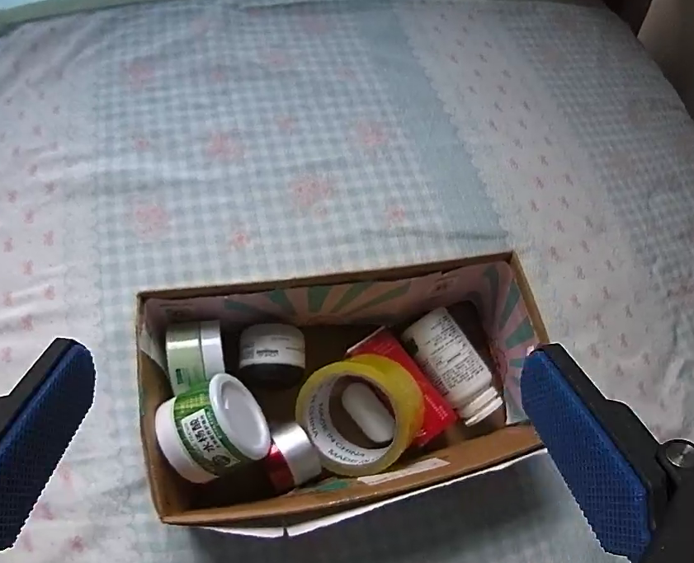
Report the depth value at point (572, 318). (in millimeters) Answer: 520 millimeters
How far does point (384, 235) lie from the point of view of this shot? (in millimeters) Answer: 519 millimeters
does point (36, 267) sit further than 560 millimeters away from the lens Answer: nope
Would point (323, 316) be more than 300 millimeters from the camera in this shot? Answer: yep
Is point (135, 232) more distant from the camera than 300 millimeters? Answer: yep
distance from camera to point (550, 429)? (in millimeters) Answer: 107 millimeters
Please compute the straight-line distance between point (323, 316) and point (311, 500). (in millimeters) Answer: 169 millimeters
